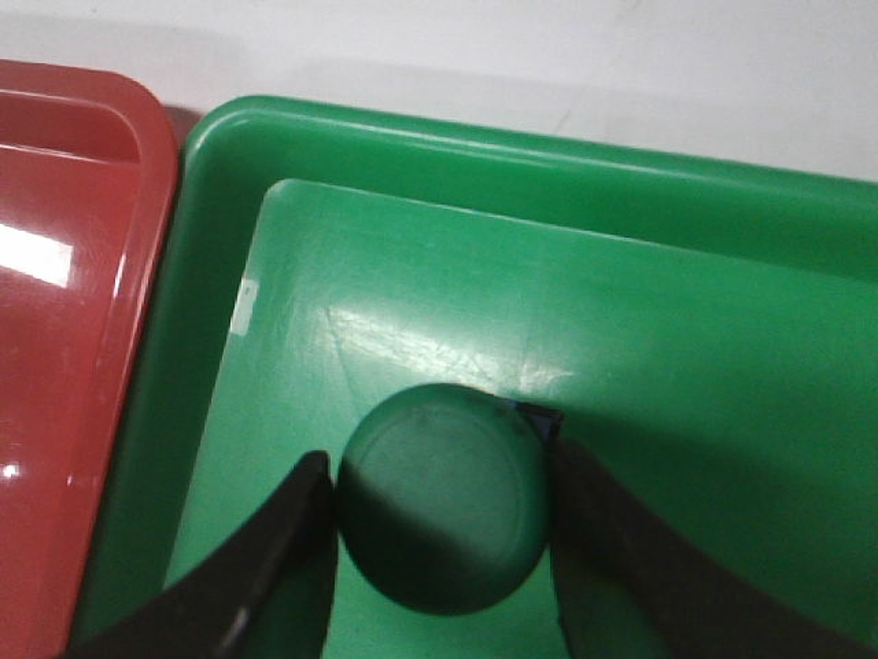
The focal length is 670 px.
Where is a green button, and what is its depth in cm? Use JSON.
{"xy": [443, 493], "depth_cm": 11.3}
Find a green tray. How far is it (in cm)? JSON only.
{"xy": [678, 301], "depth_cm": 20.6}
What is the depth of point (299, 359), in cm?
23.3
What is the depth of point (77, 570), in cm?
20.6
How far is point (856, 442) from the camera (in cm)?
19.0
